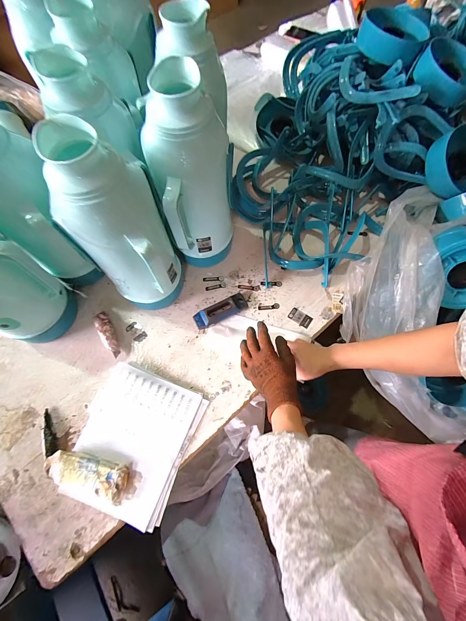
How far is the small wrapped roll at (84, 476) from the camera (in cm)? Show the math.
Opposite edges: (45, 459), (128, 485)
Physical size: about 16.6 cm
Size in pixels = sqrt((128 - 45)^2 + (485 - 459)^2) = 87 px
Focal length: about 260 px
Distance = focal length * physical size / size in pixels = 260 * 16.6 / 87 = 49.6 cm
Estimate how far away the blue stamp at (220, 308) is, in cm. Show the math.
Opposite edges: (195, 324), (245, 299)
Physical size: about 13.7 cm
Size in pixels = sqrt((245 - 195)^2 + (324 - 299)^2) = 56 px
Distance = focal length * physical size / size in pixels = 260 * 13.7 / 56 = 63.6 cm
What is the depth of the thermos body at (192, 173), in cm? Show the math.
Opposite edges: (156, 64), (225, 257)
Physical size: about 42.0 cm
Size in pixels = sqrt((225 - 156)^2 + (257 - 64)^2) = 205 px
Distance = focal length * physical size / size in pixels = 260 * 42.0 / 205 = 53.3 cm
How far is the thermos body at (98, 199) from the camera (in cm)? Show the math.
Opposite edges: (67, 114), (143, 308)
Physical size: about 39.3 cm
Size in pixels = sqrt((143 - 67)^2 + (308 - 114)^2) = 208 px
Distance = focal length * physical size / size in pixels = 260 * 39.3 / 208 = 49.1 cm
